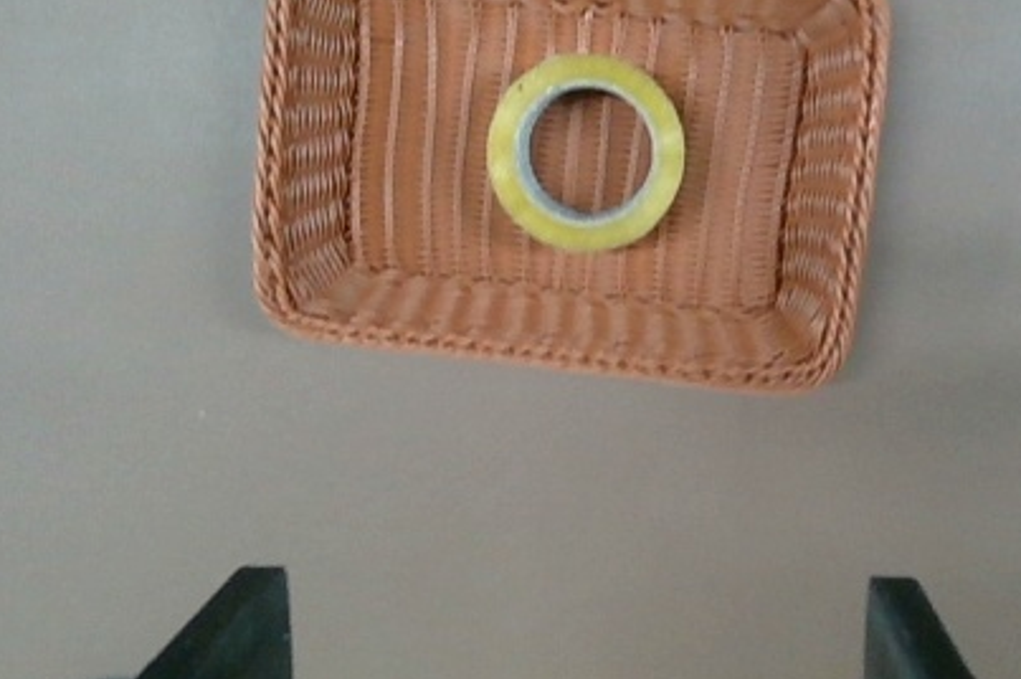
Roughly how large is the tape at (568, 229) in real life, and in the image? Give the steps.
Actual size ≈ 11.2 cm
Opposite edges: (585, 54), (585, 252)
Size in pixels = 252 − 54 = 198 px
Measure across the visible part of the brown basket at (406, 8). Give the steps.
Actual size ≈ 34.5 cm
Opposite edges: (262, 111), (873, 183)
Size in pixels = √((873 − 262)² + (183 − 111)²) = 615 px
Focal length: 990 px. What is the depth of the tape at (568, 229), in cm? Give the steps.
Distance from the camera = focal length × actual size ÷ size in pixels = 990 × 11.2 ÷ 198 = 56.0 cm
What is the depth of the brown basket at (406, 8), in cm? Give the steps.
Distance from the camera = focal length × actual size ÷ size in pixels = 990 × 34.5 ÷ 615 = 55.5 cm
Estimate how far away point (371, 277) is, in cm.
61.1
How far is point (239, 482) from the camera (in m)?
0.64
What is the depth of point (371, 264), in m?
0.62
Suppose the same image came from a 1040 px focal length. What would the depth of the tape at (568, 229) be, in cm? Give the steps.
Distance from the camera = focal length × actual size ÷ size in pixels = 1040 × 11.2 ÷ 198 = 58.8 cm
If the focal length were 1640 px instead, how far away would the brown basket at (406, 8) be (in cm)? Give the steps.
Distance from the camera = focal length × actual size ÷ size in pixels = 1640 × 34.5 ÷ 615 = 92.0 cm
